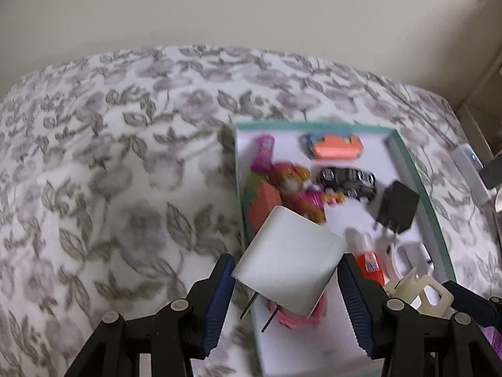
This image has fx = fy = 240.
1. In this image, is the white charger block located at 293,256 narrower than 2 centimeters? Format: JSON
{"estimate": false}
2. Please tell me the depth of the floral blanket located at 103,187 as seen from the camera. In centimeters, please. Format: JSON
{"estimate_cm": 23.1}
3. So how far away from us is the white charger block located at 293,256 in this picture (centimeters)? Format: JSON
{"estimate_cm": 10.5}
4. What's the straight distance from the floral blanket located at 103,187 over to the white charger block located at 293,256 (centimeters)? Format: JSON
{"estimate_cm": 25.9}
